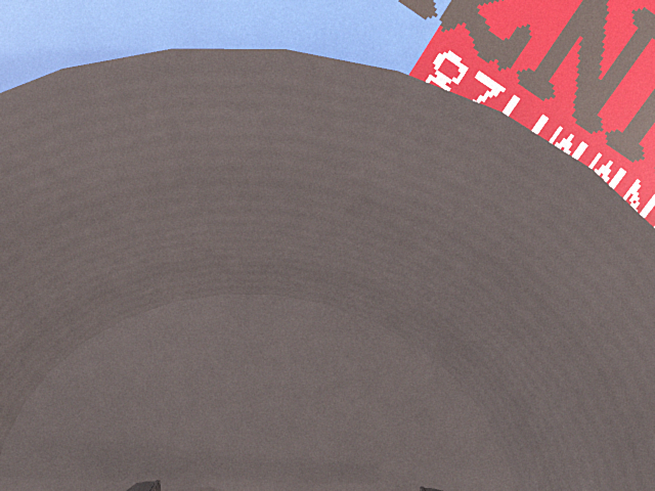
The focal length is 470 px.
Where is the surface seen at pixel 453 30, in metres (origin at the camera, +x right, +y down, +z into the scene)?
(0.025, -0.043, 0.094)

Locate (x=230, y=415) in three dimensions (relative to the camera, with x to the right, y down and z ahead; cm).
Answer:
(-2.2, 3.9, 10.6)

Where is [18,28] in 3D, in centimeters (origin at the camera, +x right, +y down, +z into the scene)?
(-6.2, -4.4, 9.5)

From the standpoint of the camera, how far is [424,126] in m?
0.08

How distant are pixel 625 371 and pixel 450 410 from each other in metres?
0.04

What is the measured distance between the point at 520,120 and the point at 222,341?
0.258 ft

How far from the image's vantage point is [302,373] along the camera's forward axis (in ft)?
0.34

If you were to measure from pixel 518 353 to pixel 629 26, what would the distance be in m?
0.07

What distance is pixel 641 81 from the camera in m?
0.10

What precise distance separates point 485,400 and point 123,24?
0.11 metres

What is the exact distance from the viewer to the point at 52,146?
0.09m

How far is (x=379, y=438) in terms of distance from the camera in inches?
4.22

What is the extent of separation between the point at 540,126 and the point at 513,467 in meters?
0.08

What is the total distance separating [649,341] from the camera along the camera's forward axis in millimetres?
91

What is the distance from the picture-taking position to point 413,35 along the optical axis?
9.4 centimetres

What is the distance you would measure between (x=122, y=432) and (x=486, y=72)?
11.2 cm

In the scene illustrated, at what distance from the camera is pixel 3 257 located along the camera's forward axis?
9.2 cm

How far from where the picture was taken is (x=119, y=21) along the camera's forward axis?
94 millimetres
